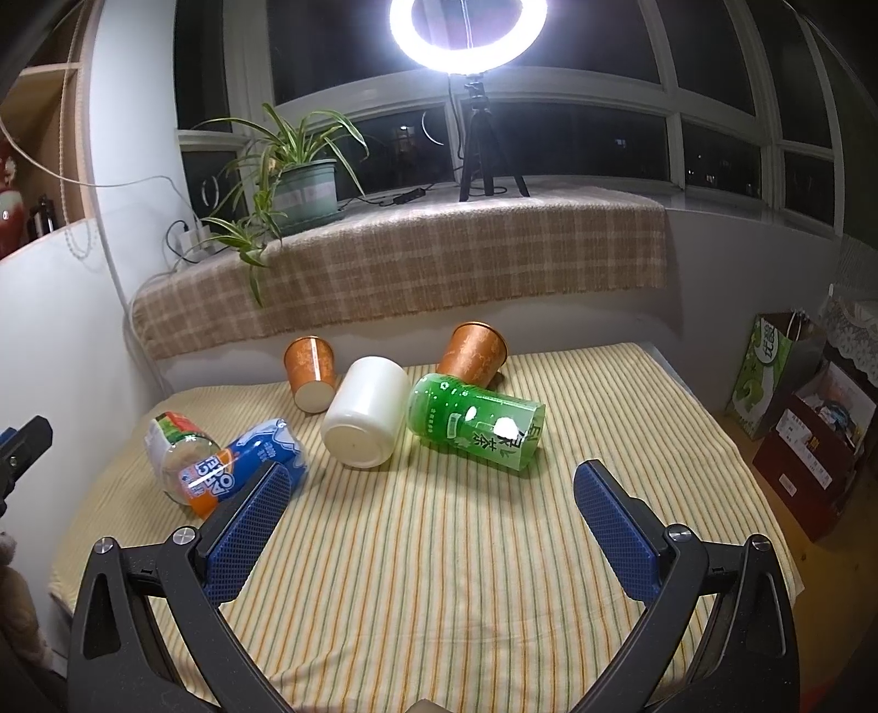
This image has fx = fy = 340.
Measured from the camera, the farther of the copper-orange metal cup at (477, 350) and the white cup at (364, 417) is the copper-orange metal cup.
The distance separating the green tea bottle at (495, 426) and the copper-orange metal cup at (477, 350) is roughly 4.6 inches.
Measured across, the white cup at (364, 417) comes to 2.6 inches.
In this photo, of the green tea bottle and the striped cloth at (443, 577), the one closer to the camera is the striped cloth.
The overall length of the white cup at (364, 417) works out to 4.4 inches.
